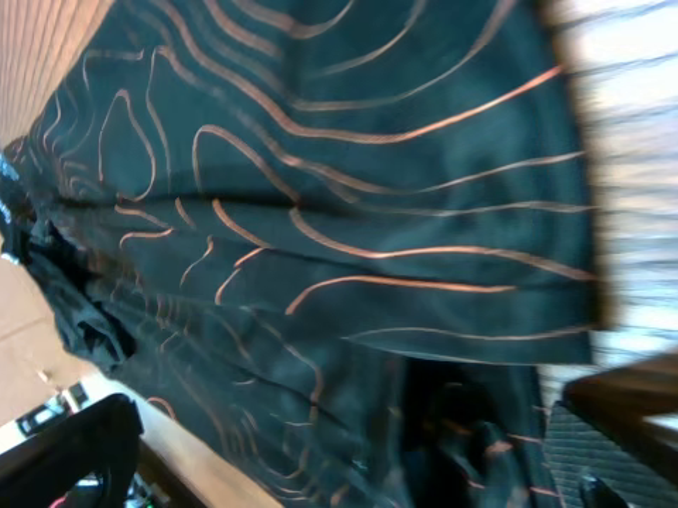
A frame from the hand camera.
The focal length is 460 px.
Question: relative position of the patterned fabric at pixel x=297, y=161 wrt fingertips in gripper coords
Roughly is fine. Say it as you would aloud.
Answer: thirteen millimetres to the left; forty-two millimetres up; fifty-one millimetres forward

